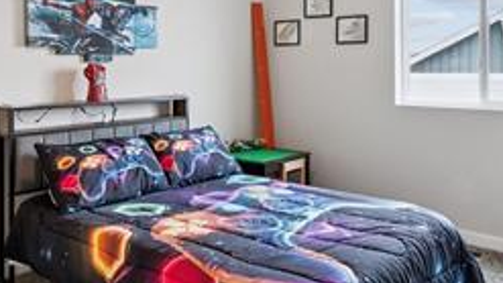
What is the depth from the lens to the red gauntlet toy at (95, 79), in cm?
327.5
